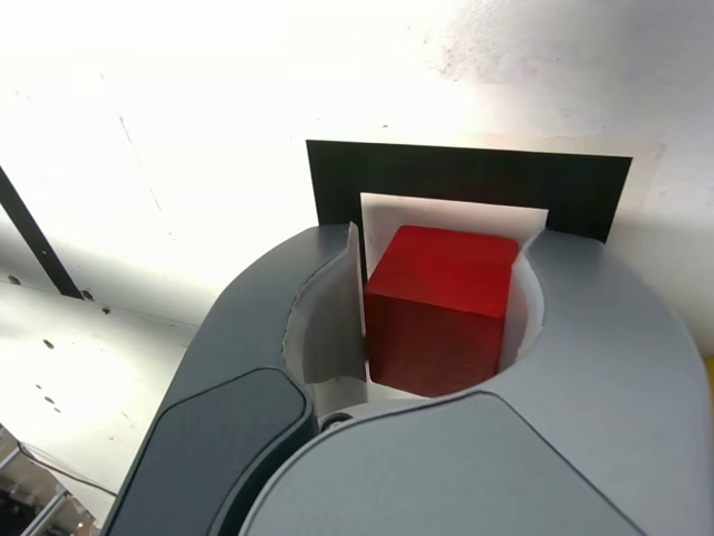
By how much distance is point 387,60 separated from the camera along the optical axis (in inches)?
4.82

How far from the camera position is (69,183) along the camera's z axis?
0.664 feet

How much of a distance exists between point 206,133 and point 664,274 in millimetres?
160

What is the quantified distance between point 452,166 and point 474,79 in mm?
26

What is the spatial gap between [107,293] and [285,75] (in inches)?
7.19

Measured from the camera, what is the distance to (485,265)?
0.132 metres

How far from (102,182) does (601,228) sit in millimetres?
201

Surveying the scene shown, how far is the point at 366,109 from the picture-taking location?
0.437 feet

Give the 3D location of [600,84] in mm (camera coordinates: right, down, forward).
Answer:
(62, -46, 108)

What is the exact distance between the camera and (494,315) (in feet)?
0.377

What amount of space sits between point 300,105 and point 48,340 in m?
0.297

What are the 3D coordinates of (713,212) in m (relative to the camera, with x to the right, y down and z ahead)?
(0.098, -0.015, 0.118)

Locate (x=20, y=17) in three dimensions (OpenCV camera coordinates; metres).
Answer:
(-0.120, -0.090, 0.156)

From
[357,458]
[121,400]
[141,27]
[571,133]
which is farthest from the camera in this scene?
[121,400]

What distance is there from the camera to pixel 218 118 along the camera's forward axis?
0.153m

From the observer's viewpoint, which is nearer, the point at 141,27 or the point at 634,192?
the point at 634,192

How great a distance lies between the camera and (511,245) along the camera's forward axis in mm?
139

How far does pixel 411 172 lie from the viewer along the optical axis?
0.141m

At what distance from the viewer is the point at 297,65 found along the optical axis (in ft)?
0.433

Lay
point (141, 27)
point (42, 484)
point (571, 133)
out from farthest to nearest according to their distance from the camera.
point (42, 484) > point (141, 27) > point (571, 133)

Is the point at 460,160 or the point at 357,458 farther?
the point at 460,160

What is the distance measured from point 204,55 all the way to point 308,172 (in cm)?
5.0

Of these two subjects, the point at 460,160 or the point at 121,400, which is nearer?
the point at 460,160
